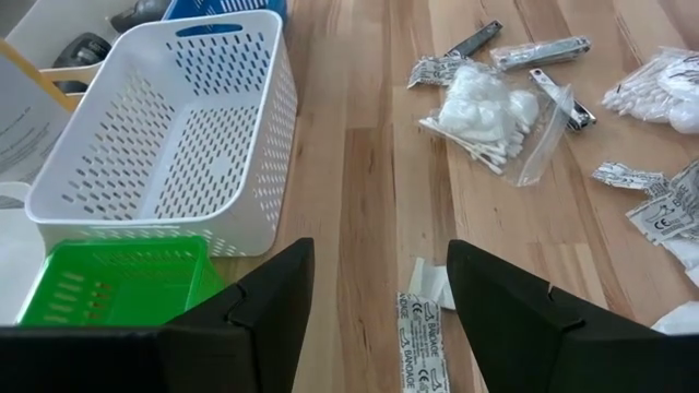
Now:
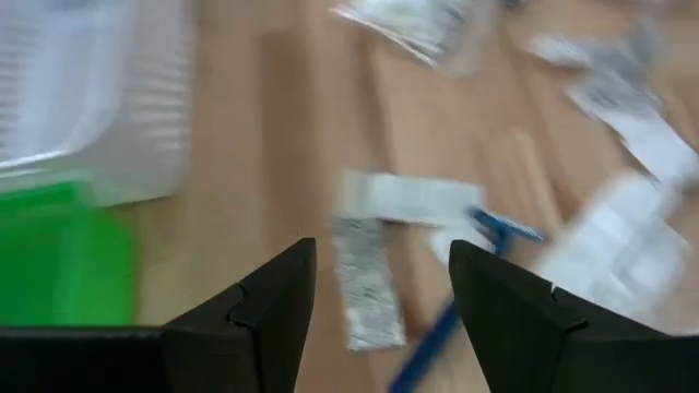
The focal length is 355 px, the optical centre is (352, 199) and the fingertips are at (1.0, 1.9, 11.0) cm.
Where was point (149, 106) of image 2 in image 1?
[266, 184]
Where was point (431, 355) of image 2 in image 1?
out of view
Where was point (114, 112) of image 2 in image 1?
[242, 188]
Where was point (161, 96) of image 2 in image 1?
[272, 175]
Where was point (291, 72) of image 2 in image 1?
[374, 165]
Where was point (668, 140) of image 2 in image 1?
out of view
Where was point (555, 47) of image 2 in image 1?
[614, 170]
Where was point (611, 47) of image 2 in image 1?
[671, 177]
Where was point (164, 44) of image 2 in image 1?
[279, 133]
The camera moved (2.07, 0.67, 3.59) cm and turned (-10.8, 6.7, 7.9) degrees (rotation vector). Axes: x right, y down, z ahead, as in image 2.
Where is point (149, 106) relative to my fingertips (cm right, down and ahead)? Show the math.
Same point in image 1: (266, 184)
Lens distortion: small
Without the rotation = (266, 184) rotated by (10.8, -6.7, -7.9) degrees = (212, 130)
Parallax in x = 212 − 149 = 63 px
Pixels from centre = 212 − 352 = -140 px
Depth = (focal length × move right − pixels from centre × move ahead) ÷ parallax = (355 × 2.07 − (-140) × 3.59) ÷ 63 = (734.85 − (-502.6)) ÷ 63 = 1237.45 ÷ 63 = 19.6 cm
Right of the camera = (x − centre x) × depth ÷ focal length = (149 − 352) × 19.6 ÷ 355 = -11.2 cm
Down from the camera = (y − centre y) × depth ÷ focal length = (106 − 199) × 19.6 ÷ 355 = -5.1 cm
Offset = (right, down, depth) − fingertips = (-11.2, -5.1, 19.6) − (1.0, 1.9, 11.0) = (-12.2, -7.0, 8.6) cm
Between the fingers? no
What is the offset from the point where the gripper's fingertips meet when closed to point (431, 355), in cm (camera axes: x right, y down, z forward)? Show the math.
Same point in image 1: out of view, so can't triangulate
Estimated depth ≈ 19.1 cm
Right of the camera = (x − centre x) × depth ÷ focal length = (431 − 352) × 19.1 ÷ 355 = 4.3 cm
Down from the camera = (y − centre y) × depth ÷ focal length = (355 − 199) × 19.1 ÷ 355 = 8.4 cm
Offset = (right, down, depth) − fingertips = (4.3, 8.4, 19.1) − (1.0, 1.9, 11.0) = (3.3, 6.5, 8.1) cm
Between the fingers? no
